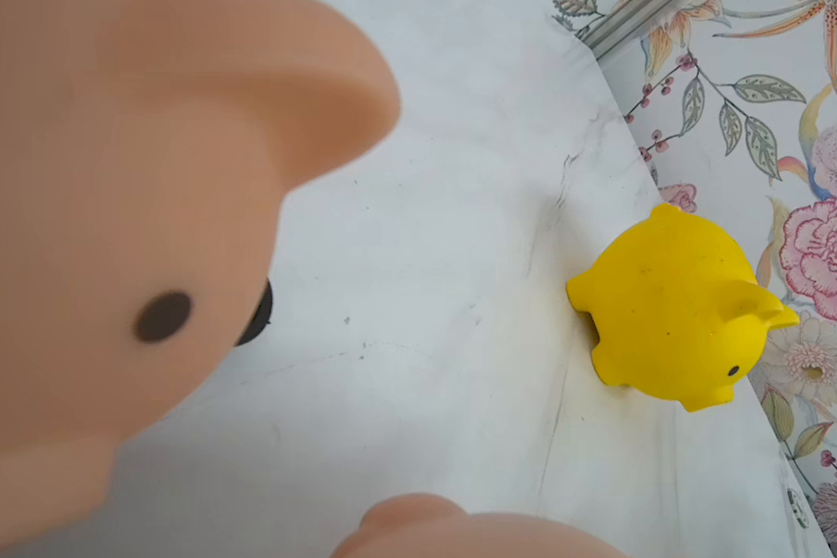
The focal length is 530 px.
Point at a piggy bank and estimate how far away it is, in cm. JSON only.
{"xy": [680, 309], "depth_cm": 29.8}
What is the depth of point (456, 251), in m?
0.268
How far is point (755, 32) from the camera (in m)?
0.698
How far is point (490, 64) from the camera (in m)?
0.415
